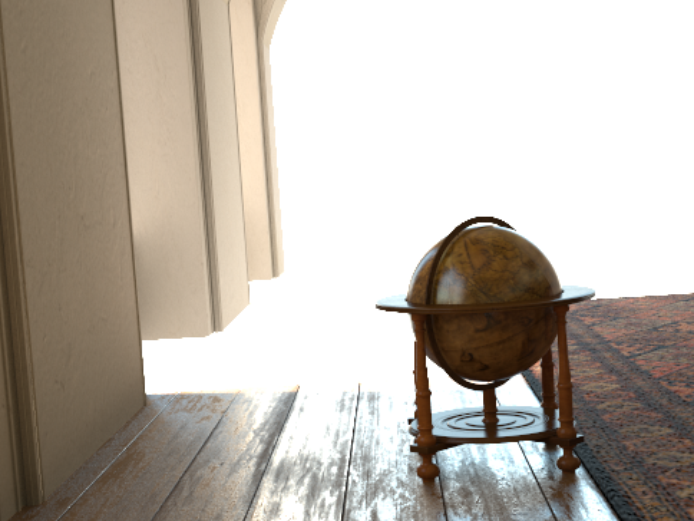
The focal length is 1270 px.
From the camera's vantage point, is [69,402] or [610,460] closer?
[610,460]

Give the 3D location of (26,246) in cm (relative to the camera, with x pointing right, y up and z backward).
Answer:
(-181, 8, -721)

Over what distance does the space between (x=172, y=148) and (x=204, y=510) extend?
322 inches

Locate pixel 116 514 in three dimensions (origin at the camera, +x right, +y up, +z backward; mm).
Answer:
(-1232, -1360, -6772)

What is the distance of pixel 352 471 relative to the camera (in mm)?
7418

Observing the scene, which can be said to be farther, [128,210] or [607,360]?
[607,360]

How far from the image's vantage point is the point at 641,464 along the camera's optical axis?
23.0ft

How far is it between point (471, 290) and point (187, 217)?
312 inches

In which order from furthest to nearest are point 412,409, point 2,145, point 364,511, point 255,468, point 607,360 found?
point 607,360, point 412,409, point 255,468, point 2,145, point 364,511

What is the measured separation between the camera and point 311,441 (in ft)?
27.4

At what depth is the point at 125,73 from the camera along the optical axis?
14.4 metres

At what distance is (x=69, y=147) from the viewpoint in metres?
8.34

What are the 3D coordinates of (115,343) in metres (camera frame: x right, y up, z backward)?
(-1.69, -0.61, -9.30)

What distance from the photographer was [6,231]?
275 inches

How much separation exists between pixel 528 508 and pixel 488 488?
1.57 feet

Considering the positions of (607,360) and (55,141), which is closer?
(55,141)

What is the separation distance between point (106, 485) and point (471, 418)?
219 centimetres

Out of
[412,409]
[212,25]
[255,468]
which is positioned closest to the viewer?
[255,468]

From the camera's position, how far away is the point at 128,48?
14.3 metres

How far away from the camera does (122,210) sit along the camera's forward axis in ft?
32.4

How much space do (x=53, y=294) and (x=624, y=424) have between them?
3.68 m

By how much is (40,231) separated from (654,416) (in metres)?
4.07

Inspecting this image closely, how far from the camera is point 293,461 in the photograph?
778 centimetres
